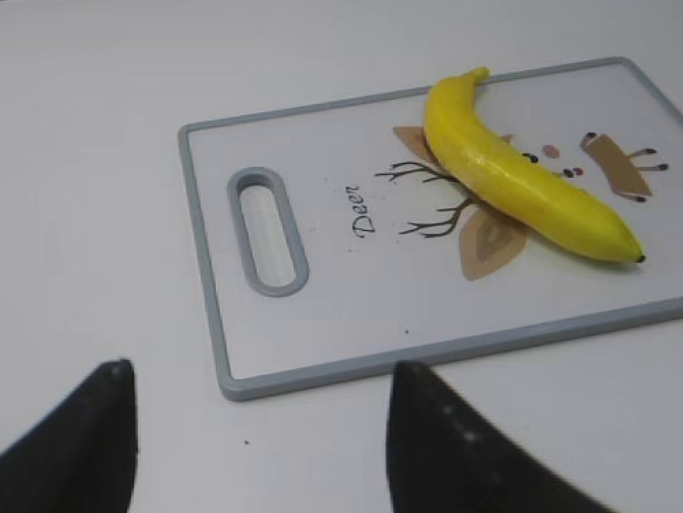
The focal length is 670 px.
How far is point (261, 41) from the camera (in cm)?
58.7
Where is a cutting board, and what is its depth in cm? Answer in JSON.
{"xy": [350, 260], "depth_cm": 42.8}
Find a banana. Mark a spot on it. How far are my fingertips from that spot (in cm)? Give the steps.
Where the fingertips would meet: pixel (262, 415), depth: about 12.0 cm
Banana: pixel (517, 186), depth: about 41.3 cm
Forward = object depth - fingertip depth = 41.3 - 12.0 = 29.3 cm
Right of the fingertips: about 16.1 cm
Down from the fingertips: about -6.1 cm
Straight-line distance = sqrt(forward^2 + right^2 + down^2) = sqrt(29.3^2 + 16.1^2 + (-6.1)^2) = 34.0 cm
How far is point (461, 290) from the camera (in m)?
0.410
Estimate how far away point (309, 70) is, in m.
0.560
